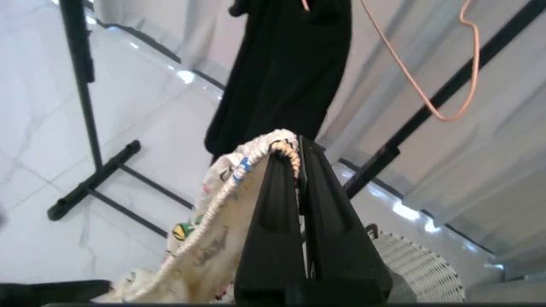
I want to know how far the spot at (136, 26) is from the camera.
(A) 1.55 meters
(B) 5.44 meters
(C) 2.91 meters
A

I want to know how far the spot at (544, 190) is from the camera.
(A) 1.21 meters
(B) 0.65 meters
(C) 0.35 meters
A

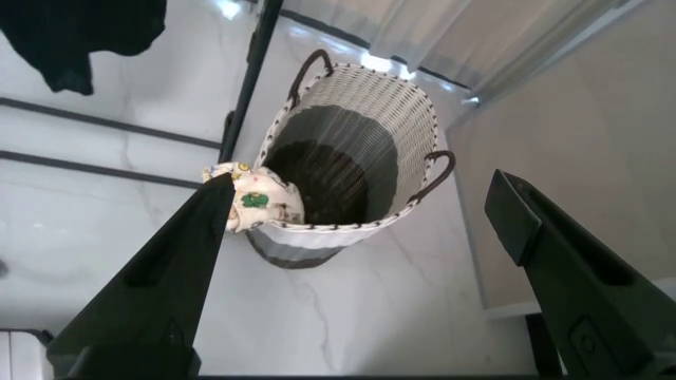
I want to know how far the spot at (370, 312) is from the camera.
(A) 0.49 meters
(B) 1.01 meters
B

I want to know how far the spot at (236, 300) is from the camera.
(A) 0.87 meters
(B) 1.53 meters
A

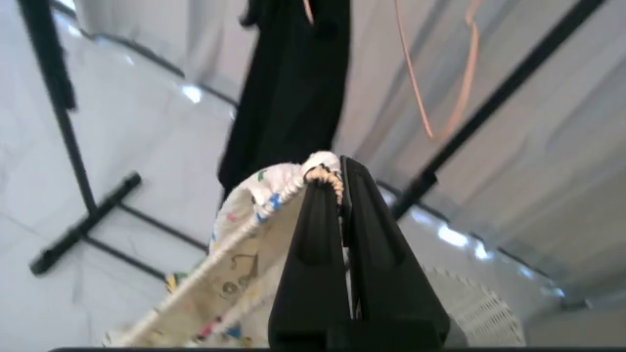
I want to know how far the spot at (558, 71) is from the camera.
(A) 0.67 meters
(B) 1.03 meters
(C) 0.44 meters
B

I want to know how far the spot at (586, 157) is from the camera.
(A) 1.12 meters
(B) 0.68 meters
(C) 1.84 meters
A

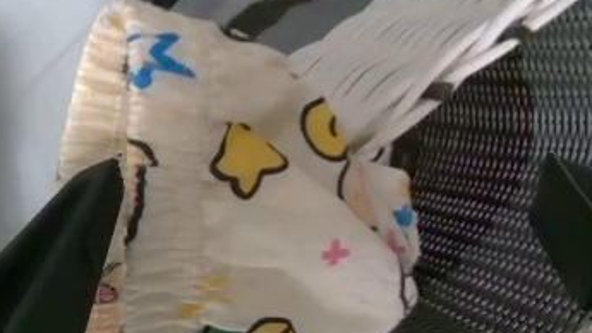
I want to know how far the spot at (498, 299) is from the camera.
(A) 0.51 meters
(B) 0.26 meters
A

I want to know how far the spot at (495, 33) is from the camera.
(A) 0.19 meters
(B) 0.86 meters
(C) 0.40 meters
A

